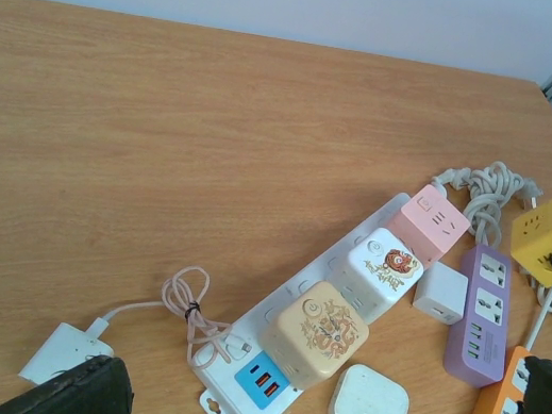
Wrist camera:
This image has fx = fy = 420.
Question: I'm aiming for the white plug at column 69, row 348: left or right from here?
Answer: Left

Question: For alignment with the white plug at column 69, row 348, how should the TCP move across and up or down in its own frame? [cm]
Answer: 17.9 centimeters left / 12.7 centimeters down

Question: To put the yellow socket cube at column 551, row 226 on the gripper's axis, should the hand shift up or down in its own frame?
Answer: Down

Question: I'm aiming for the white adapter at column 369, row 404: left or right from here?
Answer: Right

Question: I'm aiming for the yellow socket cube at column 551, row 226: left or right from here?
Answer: Right

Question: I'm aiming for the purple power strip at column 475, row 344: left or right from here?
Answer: Right

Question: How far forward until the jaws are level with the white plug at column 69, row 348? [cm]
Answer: Approx. 15.2 centimeters

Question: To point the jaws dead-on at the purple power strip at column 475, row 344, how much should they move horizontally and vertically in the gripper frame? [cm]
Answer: 15.0 centimeters right / 20.6 centimeters down

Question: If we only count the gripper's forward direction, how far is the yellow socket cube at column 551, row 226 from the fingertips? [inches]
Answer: Approx. 11.3 inches

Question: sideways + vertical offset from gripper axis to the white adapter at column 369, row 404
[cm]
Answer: 3.9 centimeters right / 21.6 centimeters down

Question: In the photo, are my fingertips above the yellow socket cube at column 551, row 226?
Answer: No

